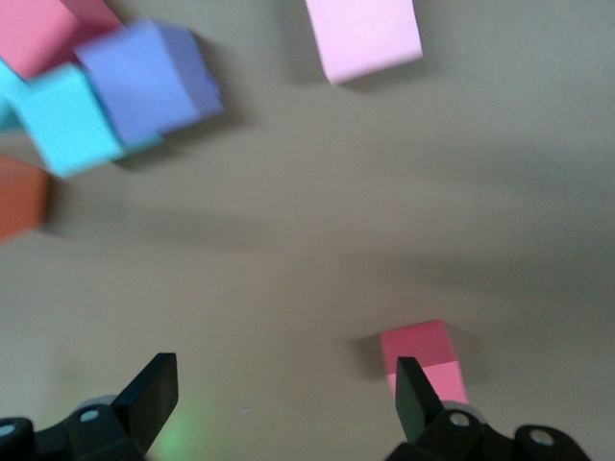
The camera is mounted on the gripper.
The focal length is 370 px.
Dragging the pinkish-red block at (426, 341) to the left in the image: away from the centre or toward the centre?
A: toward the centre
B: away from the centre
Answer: A
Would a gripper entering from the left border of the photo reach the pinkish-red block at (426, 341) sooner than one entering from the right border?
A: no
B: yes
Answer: A
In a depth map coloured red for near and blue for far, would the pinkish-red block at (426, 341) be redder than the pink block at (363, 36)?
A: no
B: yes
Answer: A
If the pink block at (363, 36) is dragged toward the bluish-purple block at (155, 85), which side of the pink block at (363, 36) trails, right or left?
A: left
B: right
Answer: B
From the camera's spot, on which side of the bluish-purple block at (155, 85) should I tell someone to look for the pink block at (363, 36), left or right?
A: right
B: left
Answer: A
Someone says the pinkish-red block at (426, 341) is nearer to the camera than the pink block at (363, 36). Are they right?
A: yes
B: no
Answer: B
